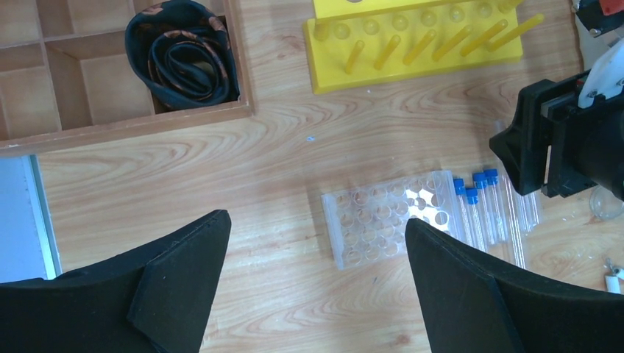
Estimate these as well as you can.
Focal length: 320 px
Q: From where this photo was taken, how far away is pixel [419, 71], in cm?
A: 33.9
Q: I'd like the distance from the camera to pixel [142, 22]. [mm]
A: 266
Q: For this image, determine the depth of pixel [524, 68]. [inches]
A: 14.1
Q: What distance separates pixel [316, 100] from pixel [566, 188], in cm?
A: 24.0
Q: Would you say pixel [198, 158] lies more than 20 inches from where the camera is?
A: no
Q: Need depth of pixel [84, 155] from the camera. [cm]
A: 33.3
